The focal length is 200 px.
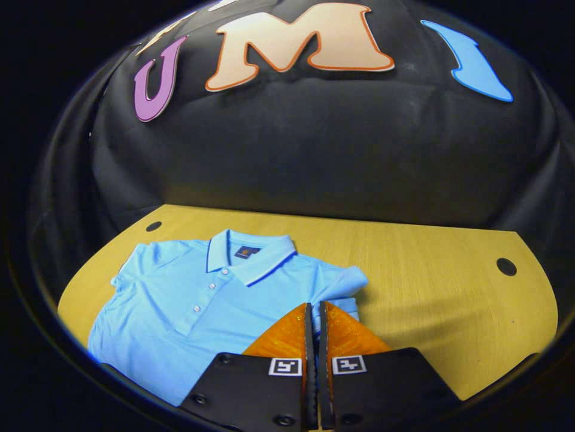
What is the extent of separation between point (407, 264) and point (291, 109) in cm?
35.5

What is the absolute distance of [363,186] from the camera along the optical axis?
0.332 m

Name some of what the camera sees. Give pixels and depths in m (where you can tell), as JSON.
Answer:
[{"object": "shirt", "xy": [190, 306], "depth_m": 0.229}, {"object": "sleeve", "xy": [345, 282]}, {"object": "collar", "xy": [253, 252], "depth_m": 0.337}, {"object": "wooden worktop", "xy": [441, 288], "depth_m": 0.186}]

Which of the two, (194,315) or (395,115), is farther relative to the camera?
(395,115)

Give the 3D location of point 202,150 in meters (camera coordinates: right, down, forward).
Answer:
(-0.210, -0.175, 0.403)

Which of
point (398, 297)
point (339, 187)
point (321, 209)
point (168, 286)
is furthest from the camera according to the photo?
point (321, 209)

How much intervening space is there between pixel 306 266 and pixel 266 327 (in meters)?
0.124

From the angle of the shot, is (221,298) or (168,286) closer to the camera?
(221,298)

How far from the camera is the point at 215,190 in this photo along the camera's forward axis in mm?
463

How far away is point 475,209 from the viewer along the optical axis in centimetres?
26.1

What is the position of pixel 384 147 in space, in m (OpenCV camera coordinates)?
(0.161, -0.135, 0.278)

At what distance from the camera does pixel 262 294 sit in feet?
0.803

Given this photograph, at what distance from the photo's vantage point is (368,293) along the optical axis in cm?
21.8

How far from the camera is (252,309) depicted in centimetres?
21.9

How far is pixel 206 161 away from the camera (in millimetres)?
418

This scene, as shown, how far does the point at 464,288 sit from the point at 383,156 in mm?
283

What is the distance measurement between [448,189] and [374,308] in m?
0.289

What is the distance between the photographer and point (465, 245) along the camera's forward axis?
0.786 feet
